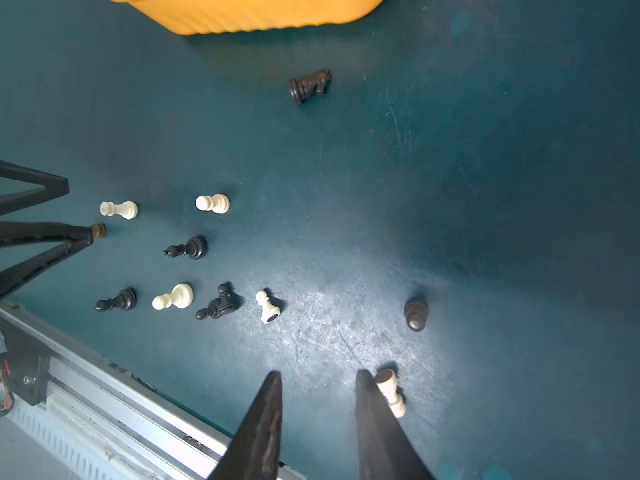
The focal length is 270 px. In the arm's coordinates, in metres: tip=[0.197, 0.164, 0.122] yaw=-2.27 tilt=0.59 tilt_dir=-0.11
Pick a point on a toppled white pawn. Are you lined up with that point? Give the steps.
Toppled white pawn: pixel (386, 381)
Spot straight below the gripper: (364, 310)
Offset right in the image ≈ 0.016 m
Offset up in the image ≈ -0.041 m
Image right, in the arm's axes = (cos(yaw), sin(yaw)) = (cos(-2.27), sin(-2.27)) = (-0.644, -0.765)
Image up, in the arm's axes = (-sin(yaw), cos(yaw)) = (0.765, -0.644)
Move = offset right · image right + offset up · image up = 0.016 · (-0.644, -0.765) + (-0.041) · (0.765, -0.644) = (-0.042, 0.014) m
Target = tip + move = (0.197, 0.164) + (-0.042, 0.014) = (0.155, 0.178) m
Length of the move = √((-0.042)² + 0.014²) = 0.044 m
Lined up (within 0.02 m)? 0.044 ≥ 0.02, so no
